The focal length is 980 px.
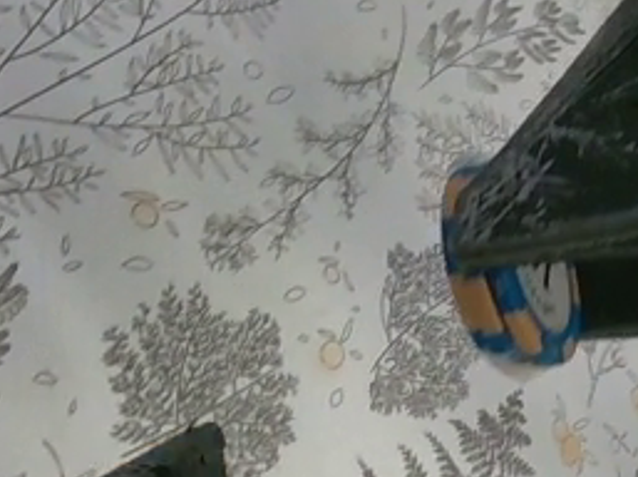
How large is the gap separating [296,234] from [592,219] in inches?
6.80

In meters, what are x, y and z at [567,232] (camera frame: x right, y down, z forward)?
(0.038, -0.001, 0.146)

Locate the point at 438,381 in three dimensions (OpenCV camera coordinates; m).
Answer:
(0.041, 0.050, 0.335)

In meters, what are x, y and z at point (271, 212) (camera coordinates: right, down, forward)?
(-0.013, -0.007, 0.307)

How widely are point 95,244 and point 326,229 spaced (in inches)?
3.06

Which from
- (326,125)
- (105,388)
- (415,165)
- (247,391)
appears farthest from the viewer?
(415,165)

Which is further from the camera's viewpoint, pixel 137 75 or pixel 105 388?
pixel 137 75

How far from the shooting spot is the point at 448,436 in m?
0.333

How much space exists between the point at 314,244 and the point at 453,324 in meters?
0.064

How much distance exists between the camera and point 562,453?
0.368 m

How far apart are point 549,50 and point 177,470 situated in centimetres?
32.6

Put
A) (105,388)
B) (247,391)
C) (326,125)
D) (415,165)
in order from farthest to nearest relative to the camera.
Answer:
(415,165) > (326,125) > (247,391) > (105,388)

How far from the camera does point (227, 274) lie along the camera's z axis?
29.3 cm

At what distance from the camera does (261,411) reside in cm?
29.0

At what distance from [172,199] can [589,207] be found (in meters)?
0.163

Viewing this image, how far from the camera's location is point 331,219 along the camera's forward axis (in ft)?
1.052

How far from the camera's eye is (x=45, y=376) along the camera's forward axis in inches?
10.04

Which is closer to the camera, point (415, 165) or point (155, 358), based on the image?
point (155, 358)

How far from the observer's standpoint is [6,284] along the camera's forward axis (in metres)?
0.254

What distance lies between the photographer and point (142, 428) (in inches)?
10.50

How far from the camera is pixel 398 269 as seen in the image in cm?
33.4

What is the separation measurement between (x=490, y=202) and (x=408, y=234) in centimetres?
18.5

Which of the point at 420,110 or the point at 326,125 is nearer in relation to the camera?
the point at 326,125
